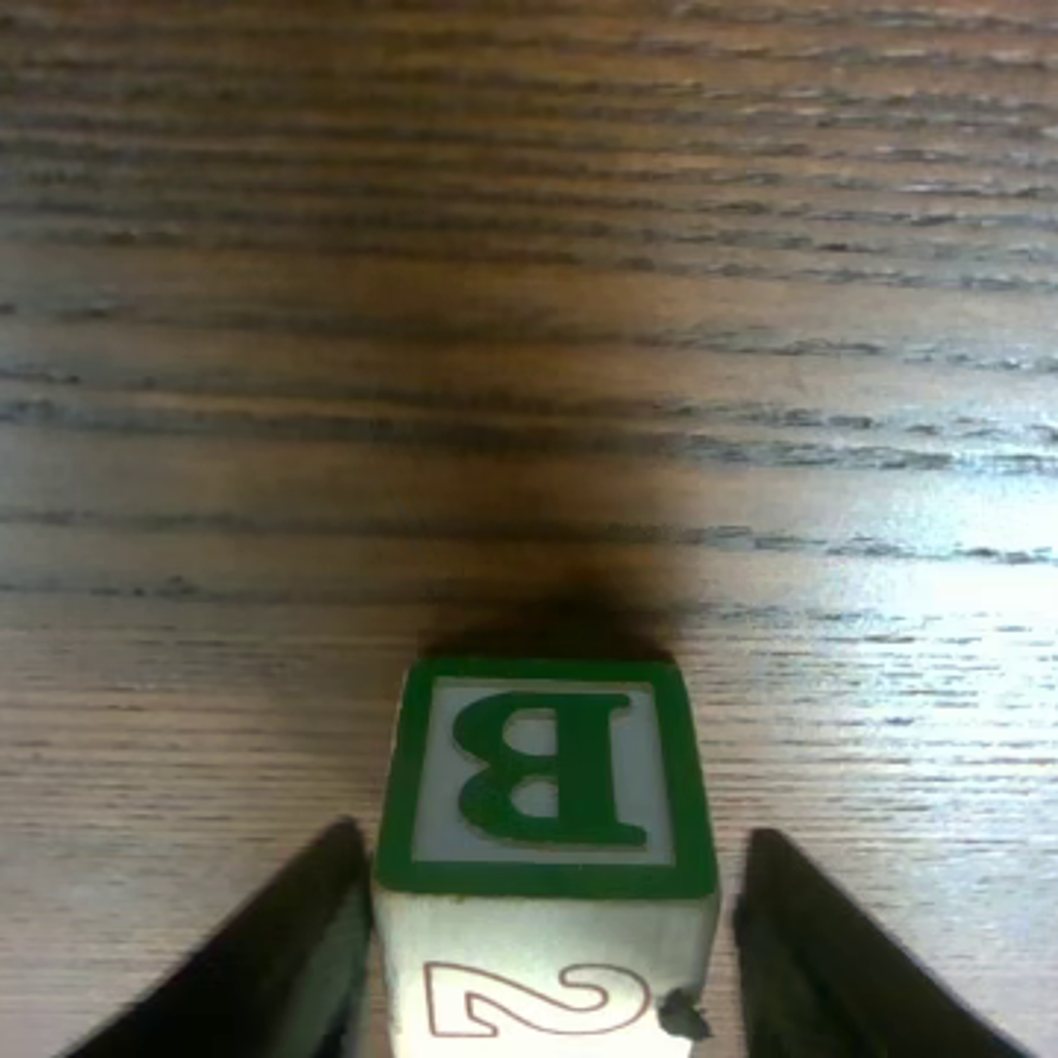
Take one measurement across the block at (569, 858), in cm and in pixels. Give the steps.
True size ≈ 2.9 cm
Opposite edges: (377, 858), (712, 858)
Apparent size = 712 - 377 = 335 px
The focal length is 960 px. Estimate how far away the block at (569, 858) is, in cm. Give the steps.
Distance from the camera = focal length × true size / apparent size = 960 × 2.9 / 335 = 8.3 cm
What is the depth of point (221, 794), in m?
0.116
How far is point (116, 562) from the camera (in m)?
0.096
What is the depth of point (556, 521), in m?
0.093
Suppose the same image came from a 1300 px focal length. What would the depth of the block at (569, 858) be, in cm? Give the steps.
Distance from the camera = focal length × true size / apparent size = 1300 × 2.9 / 335 = 11.3 cm
